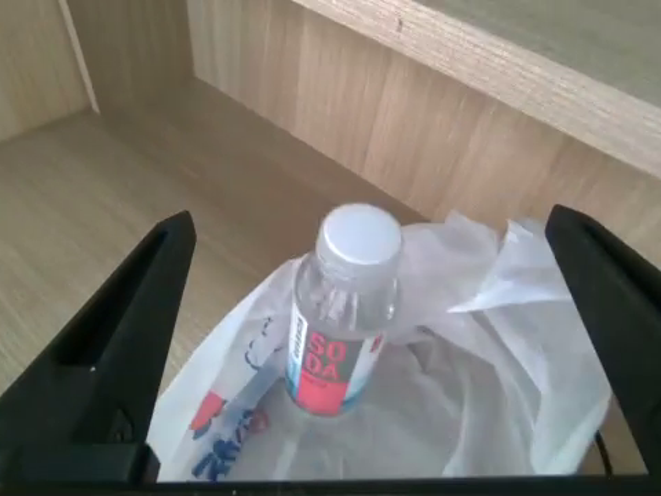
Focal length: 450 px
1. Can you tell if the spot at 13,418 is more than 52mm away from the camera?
Yep.
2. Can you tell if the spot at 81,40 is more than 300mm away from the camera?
Yep.
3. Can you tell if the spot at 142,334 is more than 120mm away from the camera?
Nope.
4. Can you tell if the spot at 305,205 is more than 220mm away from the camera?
Yep.
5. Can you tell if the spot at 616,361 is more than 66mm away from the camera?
Yep.
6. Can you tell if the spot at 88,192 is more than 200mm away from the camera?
Yep.
